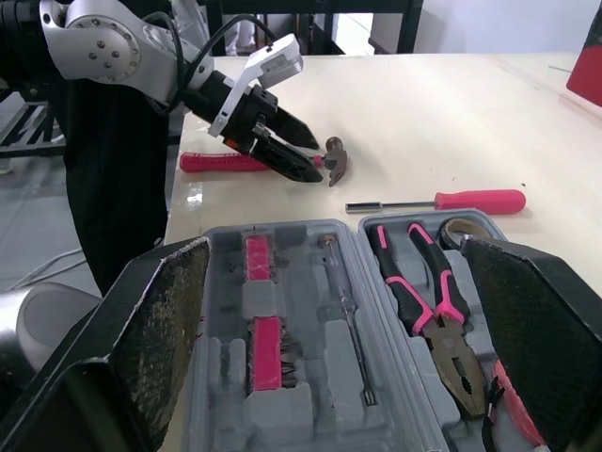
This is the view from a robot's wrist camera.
How far do you reckon the spot at <35, 317> is from the spot at <262, 210>? In centimetres, please. Digits only.
Answer:
21.4
Is the gap between the camera and the spot at <262, 210> smaller than 74 centimeters?
Answer:
yes
How far is the spot at <125, 38> from where the picture was taken? In centimetres, please. Digits only.
Answer:
29.3
In this picture, how far from the camera is the spot at <293, 432>? In centimetres, please. Digits only.
Answer:
18.9
Range to the spot at <419, 263>? In centimetres, please. Digits only.
Answer:
28.5
How much is the distance from the spot at <419, 263> to the spot at <187, 220>? In centimetres, please. Digits only.
Answer:
20.4
